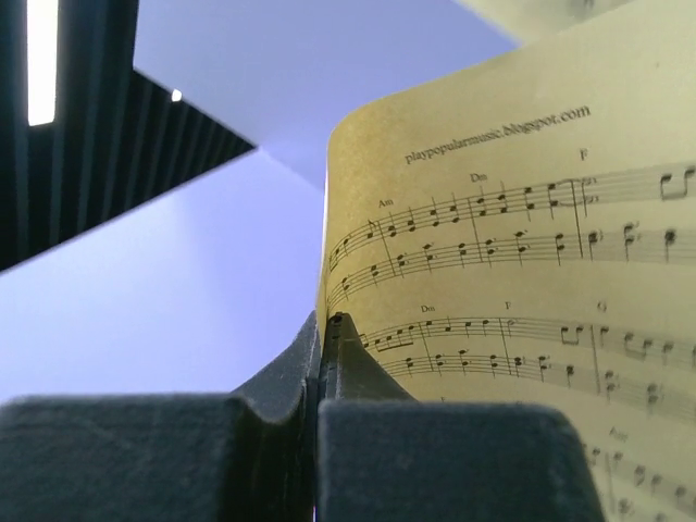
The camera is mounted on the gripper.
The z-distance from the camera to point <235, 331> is 0.5 m.
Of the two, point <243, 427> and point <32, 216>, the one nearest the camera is point <243, 427>.
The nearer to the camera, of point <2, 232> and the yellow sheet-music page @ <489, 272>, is the yellow sheet-music page @ <489, 272>.
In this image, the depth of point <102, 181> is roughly 2.2 m.
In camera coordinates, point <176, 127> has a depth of 2.3 m.
